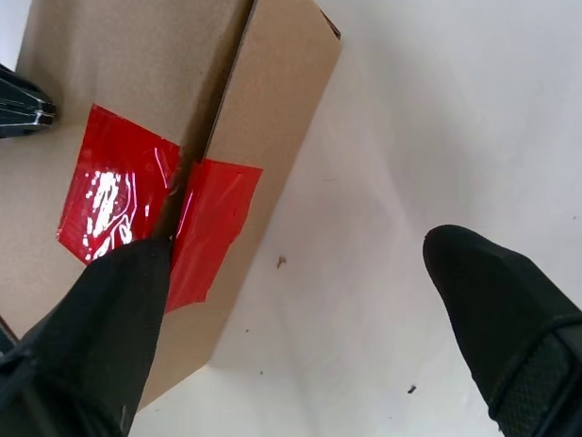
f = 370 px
Operator: how far away is pixel (250, 17) from the camera in this shot
In metres, please. Reply in plain English.
Robot: The distance from the camera to pixel (250, 17) is 0.091m.
Operator: Pixel (76, 193) vs pixel (382, 282): is the first one farther from the camera?
Robot: no
Operator: i need the depth for pixel (488, 47)
In metres, please. Reply in plain English.
Robot: Pixel (488, 47) lies at roughly 0.120m from the camera.
Operator: From pixel (408, 381), how far is pixel (76, 193), in metres? Reply in plain English.
Robot: Measured point to point, pixel (408, 381) and pixel (76, 193) are 0.131m apart.
Operator: How far are pixel (390, 87) and pixel (488, 47) from each other, in metres? Reply in plain English.
Robot: From pixel (390, 87) to pixel (488, 47) it is 0.032m.
